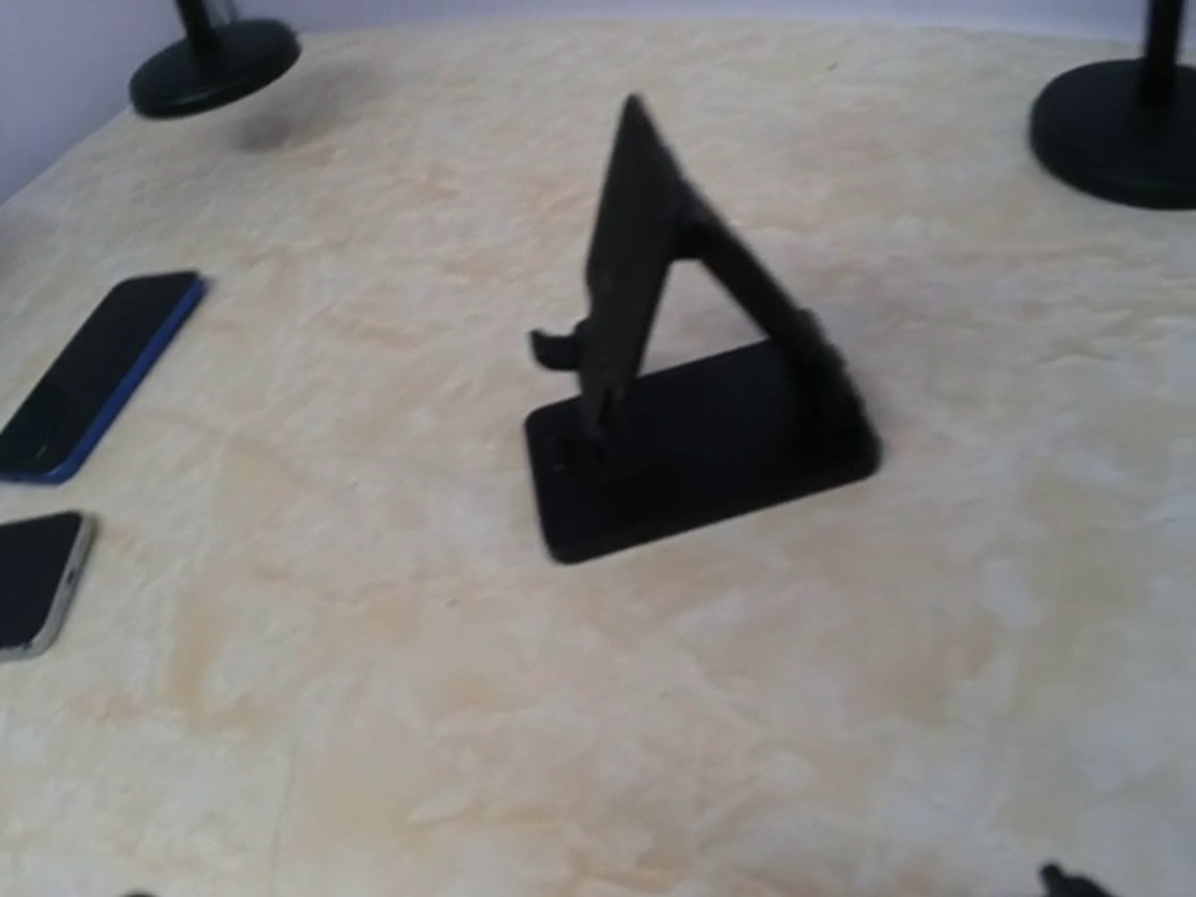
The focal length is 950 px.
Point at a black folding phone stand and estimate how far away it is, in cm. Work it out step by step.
Pixel: (740, 430)
Endpoints: (613, 151), (720, 517)
Size in pixels = sqrt((720 - 613)**2 + (517 - 151)**2) = 381 px
Real size ~ 11.9 cm
Depth = focal length * real size / size in pixels = 950 * 11.9 / 381 = 29.7 cm
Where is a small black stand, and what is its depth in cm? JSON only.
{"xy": [1110, 122], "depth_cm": 38.2}
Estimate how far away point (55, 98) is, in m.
0.76
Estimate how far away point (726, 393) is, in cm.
33.5
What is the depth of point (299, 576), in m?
0.34
